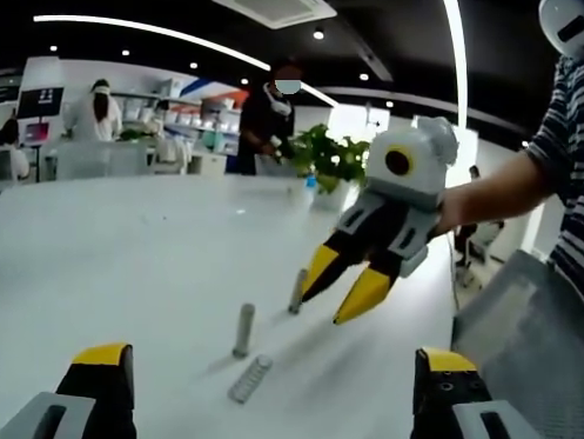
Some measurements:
**Question:** What depth would a depth sensor at the camera report for the surface at (189, 201) in inches?
**Answer:** It's about 27.6 inches away.

**Question:** What depth would a depth sensor at the camera report for the surface at (206, 285) in inches?
**Answer:** It's about 12.2 inches away.

**Question:** What depth would a depth sensor at the camera report for the surface at (286, 163) in inches?
**Answer:** It's about 62.9 inches away.

